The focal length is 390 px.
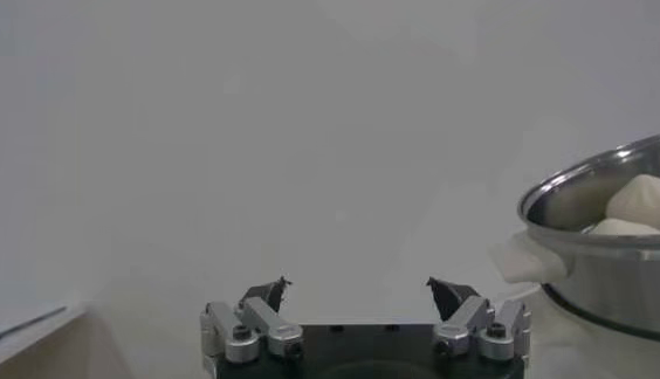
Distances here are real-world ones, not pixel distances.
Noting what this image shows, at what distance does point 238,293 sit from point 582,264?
1.748ft

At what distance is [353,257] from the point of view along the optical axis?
65.3 cm

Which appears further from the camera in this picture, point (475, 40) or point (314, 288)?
point (314, 288)

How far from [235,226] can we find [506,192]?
45.3cm

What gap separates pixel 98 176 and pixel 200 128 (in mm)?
190

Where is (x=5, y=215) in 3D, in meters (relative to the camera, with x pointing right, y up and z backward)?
(-0.546, -0.045, -0.650)

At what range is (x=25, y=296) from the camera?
0.671 metres

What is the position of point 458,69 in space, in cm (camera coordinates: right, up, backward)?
(20.0, 18.7, -60.5)

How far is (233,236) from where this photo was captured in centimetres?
65.1

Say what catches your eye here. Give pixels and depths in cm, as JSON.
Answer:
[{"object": "steamer", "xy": [633, 250], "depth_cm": 24.0}]

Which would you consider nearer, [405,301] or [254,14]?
[254,14]

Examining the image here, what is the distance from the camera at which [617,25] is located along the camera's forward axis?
59.3 centimetres

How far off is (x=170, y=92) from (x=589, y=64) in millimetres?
661

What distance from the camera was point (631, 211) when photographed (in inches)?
14.83

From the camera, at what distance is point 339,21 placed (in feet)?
1.970

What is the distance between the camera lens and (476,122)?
616 millimetres

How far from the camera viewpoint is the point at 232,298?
2.187 feet
